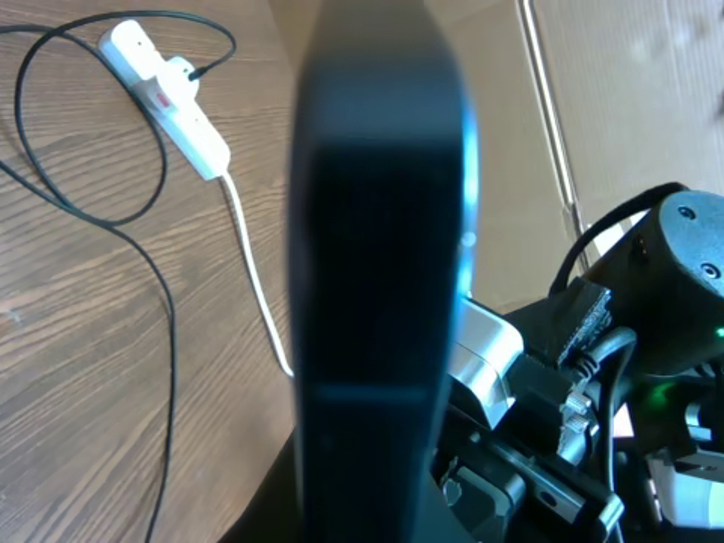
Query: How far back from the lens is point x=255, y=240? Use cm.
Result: 73.1cm.
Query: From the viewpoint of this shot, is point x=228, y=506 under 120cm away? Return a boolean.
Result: True
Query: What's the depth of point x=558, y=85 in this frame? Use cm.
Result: 89.3cm.
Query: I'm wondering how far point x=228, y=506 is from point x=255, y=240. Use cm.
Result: 36.3cm.
